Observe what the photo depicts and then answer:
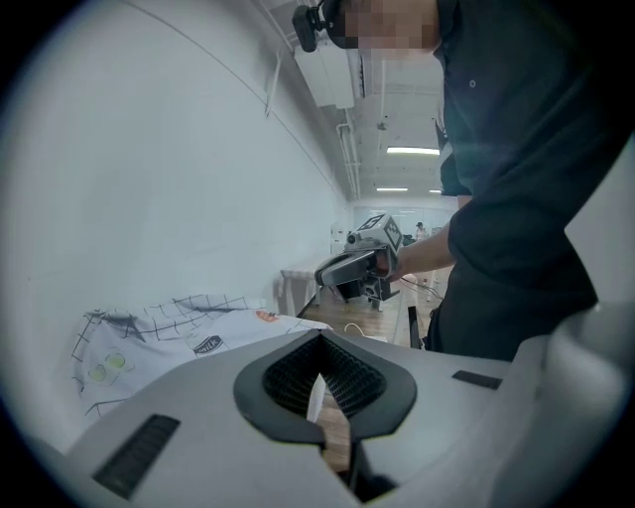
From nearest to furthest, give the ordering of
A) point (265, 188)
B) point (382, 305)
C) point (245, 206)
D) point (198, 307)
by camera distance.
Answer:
point (198, 307) → point (245, 206) → point (265, 188) → point (382, 305)

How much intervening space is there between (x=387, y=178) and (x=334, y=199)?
9.655ft

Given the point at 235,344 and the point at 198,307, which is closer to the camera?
the point at 235,344

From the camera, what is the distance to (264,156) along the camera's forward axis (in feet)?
3.34

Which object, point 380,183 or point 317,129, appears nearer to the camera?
point 317,129

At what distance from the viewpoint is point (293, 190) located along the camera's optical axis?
1521 millimetres

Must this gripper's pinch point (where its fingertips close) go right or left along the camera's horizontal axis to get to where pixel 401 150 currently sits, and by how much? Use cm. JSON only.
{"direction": "right", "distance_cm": 174.6}

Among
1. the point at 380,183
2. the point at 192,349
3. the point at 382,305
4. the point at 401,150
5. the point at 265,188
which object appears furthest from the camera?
the point at 380,183

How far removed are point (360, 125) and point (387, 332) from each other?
13.284ft

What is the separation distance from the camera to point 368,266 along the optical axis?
0.24 m

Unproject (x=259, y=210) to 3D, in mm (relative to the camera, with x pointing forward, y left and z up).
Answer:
(1029, 423, 314)

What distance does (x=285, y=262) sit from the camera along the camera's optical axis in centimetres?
142.1

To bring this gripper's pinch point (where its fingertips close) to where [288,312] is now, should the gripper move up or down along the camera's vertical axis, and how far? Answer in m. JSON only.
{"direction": "down", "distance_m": 0.486}

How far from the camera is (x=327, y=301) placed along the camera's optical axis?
2.34 m

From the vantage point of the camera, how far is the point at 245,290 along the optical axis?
907mm

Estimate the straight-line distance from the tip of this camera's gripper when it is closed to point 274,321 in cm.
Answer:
45.0

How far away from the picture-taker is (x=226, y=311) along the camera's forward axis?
0.53 m

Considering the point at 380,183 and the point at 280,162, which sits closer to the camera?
the point at 280,162

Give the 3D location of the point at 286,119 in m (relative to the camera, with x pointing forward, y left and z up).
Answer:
(1.238, 0.326, 1.409)

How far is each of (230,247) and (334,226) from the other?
2.91 m

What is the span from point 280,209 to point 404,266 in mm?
1216

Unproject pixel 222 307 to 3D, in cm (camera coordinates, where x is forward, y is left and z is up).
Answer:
(52.1, 37.7, -21.3)

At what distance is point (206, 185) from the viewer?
2.001 feet

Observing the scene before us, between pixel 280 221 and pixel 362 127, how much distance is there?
11.025 feet

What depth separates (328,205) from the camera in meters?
3.08

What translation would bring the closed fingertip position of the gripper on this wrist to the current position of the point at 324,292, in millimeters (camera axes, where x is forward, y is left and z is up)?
(2570, -130, -651)

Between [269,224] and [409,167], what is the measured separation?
18.933 ft
